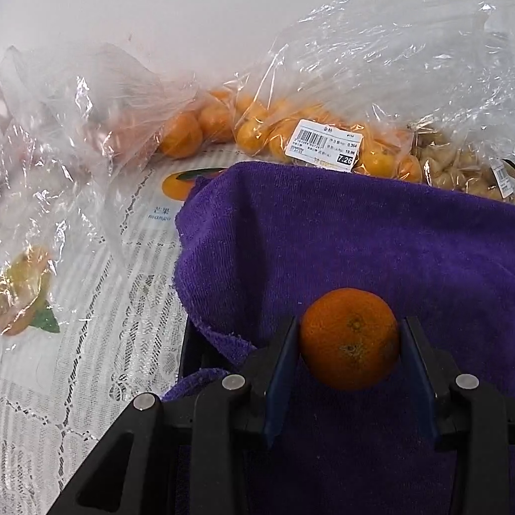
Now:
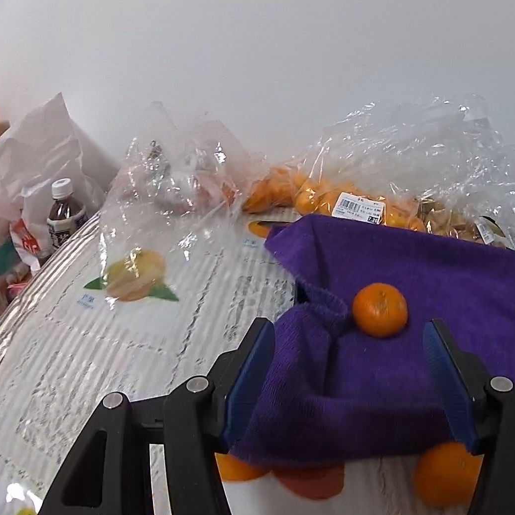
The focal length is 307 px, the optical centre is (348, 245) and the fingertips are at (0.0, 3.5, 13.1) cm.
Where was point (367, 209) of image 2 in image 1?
[337, 144]
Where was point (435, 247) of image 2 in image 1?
[436, 208]
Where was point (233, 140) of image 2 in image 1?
[138, 64]
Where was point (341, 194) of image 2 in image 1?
[300, 123]
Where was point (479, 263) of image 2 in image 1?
[496, 230]
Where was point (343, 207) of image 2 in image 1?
[303, 141]
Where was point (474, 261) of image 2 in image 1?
[489, 227]
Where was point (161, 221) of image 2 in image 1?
[41, 206]
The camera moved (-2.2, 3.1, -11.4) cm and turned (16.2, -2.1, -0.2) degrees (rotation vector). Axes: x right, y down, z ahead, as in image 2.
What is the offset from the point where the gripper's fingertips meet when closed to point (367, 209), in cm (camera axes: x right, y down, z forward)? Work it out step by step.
Same point in image 1: (337, 144)
Lens distortion: too large to triangulate
Estimated depth ≈ 37.0 cm
Right of the camera = (x − centre x) × depth / focal length = (367 − 348) × 37.0 / 307 = 2.3 cm
Down from the camera = (y − centre y) × depth / focal length = (209 − 245) × 37.0 / 307 = -4.3 cm
Offset = (right, down, depth) − fingertips = (2.3, -4.3, 37.0) − (0.0, 3.5, 13.1) = (2.3, -7.8, 23.9) cm
Between the fingers? no
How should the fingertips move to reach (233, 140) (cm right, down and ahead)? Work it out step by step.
Same point in image 1: (138, 64)
Lens distortion: too large to triangulate
Estimated depth ≈ 30.6 cm
Right of the camera ≈ -12.6 cm
Down from the camera ≈ -11.5 cm
Offset = (right, down, depth) − fingertips = (-12.6, -11.5, 30.6) − (0.0, 3.5, 13.1) = (-12.6, -15.0, 17.5) cm
Between the fingers? no
